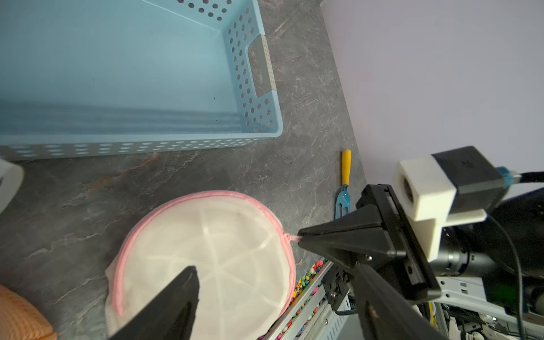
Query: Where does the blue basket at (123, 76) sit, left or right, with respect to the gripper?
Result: left
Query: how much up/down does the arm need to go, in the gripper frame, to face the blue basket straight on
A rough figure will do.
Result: up by 77 millimeters
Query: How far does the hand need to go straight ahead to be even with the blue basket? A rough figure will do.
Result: 180 millimeters
